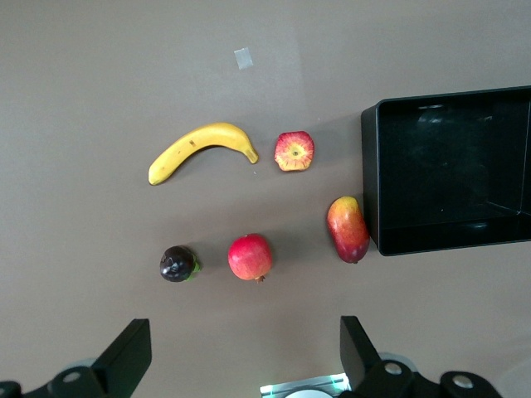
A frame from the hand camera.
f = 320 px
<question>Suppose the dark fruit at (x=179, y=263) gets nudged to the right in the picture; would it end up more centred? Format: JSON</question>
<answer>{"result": "yes"}</answer>
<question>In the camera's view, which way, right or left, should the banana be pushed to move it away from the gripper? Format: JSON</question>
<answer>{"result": "left"}</answer>
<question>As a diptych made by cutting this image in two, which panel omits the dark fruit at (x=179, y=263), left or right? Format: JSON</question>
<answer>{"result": "right"}</answer>
